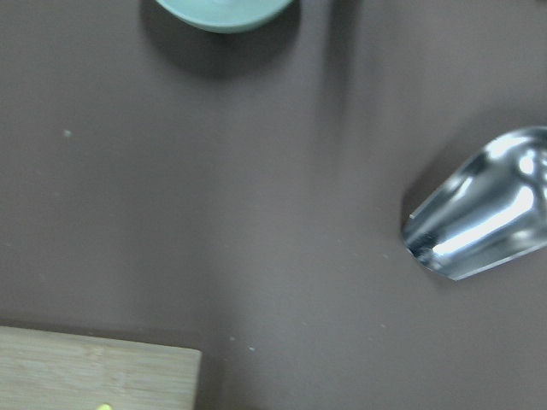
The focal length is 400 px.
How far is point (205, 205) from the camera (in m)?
0.342
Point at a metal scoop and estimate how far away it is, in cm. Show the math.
Location: (483, 219)
Edge pixels: (466, 162), (505, 260)
Span in pixels = sqrt((505 - 466)^2 + (260 - 162)^2) = 105 px
True span: about 8.8 cm
Distance = focal length * true span / span in pixels = 400 * 8.8 / 105 = 33.5 cm
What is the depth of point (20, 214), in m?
0.337
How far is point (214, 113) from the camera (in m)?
0.337
